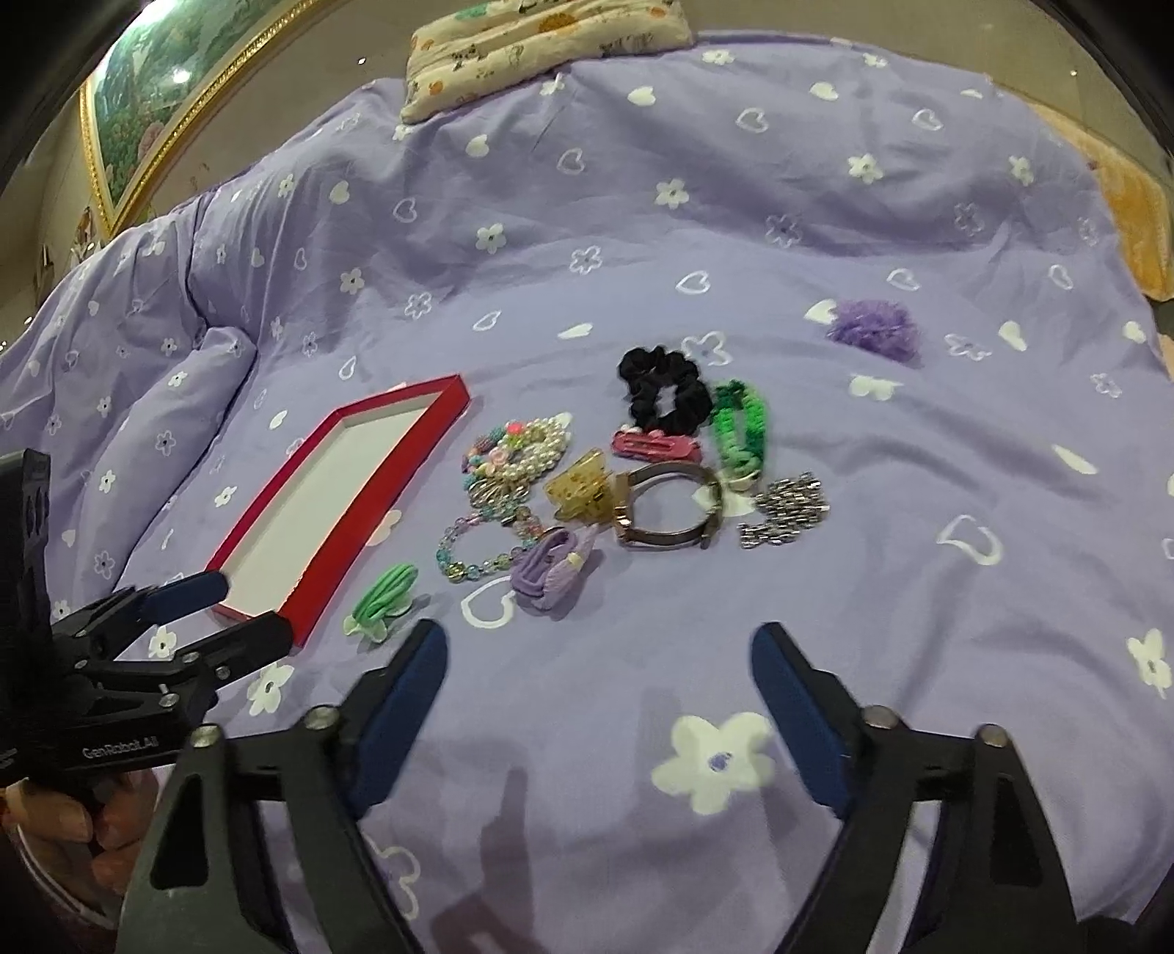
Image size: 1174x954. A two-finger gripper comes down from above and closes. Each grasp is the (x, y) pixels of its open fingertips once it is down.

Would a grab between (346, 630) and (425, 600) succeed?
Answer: No

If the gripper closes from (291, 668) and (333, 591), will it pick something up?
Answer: No

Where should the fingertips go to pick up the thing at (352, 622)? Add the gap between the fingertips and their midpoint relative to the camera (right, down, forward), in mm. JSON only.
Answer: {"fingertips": [[341, 648], [436, 574]], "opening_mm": 72, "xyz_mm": [-117, 60, 230]}

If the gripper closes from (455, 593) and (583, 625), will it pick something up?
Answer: No

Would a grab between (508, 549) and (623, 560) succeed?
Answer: Yes

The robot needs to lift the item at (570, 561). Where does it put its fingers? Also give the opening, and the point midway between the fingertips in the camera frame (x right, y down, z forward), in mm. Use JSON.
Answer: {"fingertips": [[511, 560], [602, 576]], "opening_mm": 55, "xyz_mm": [-22, 32, 229]}

